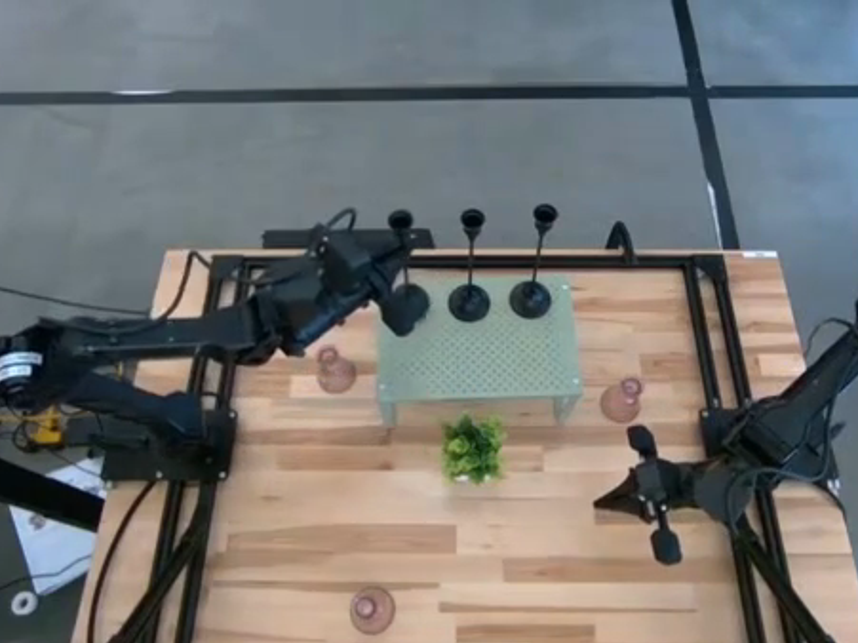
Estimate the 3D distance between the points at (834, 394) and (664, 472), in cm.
22.5
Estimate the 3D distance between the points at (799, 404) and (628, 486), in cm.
24.3
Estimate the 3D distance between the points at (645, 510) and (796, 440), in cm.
21.0
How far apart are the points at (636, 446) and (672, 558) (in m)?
0.153
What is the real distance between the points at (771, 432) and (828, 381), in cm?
9.2
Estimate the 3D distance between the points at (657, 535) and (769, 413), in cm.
21.2
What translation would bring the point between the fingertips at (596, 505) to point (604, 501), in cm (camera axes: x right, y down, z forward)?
0.9, -0.8, -1.0
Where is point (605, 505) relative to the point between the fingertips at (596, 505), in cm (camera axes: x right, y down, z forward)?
1.0, -0.4, -1.6
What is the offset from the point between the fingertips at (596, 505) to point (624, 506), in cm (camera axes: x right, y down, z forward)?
3.2, -0.6, -3.4
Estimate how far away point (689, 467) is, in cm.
80.9
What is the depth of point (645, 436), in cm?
85.6
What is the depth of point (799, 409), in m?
0.759
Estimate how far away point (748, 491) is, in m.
0.707
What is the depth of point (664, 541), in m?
0.784
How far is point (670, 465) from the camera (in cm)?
79.8
